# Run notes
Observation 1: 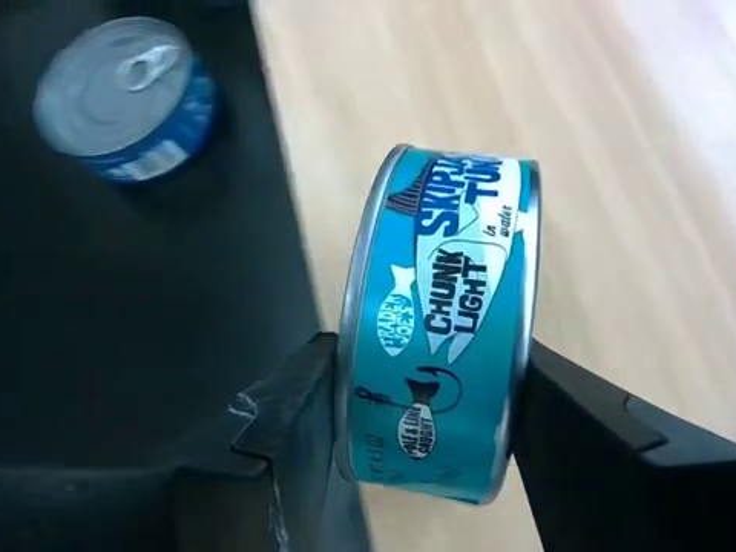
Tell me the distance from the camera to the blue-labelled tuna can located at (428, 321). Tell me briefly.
8.6 centimetres, roughly.
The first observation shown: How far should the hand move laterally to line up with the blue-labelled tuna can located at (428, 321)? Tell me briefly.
Best guess: 0.2 centimetres left.
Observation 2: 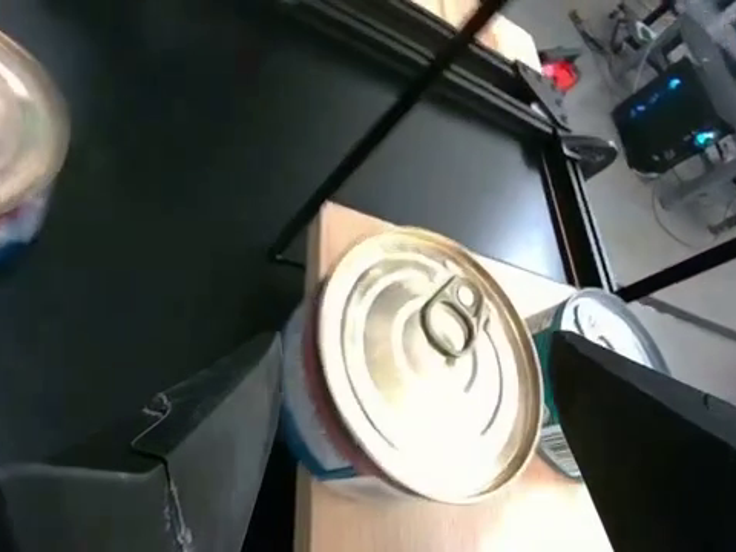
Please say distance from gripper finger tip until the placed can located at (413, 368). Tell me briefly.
It's 4.2 centimetres.
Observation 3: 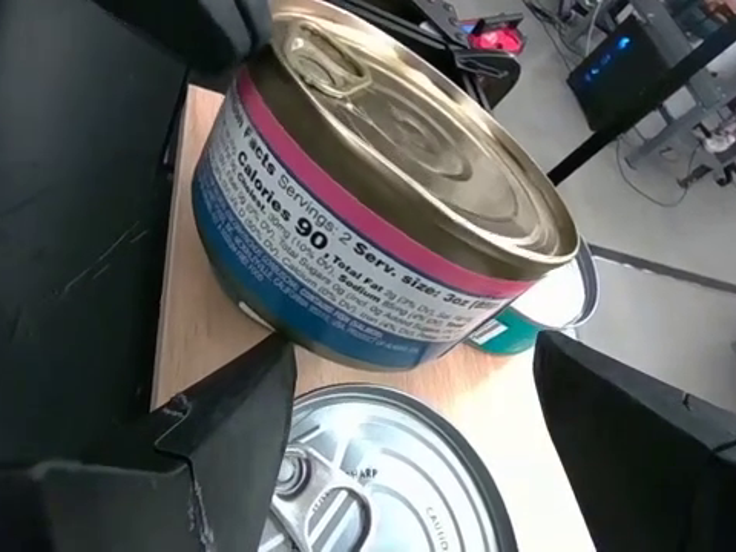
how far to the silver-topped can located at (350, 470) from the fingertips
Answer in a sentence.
The fingertips are 3.8 centimetres from the silver-topped can located at (350, 470).
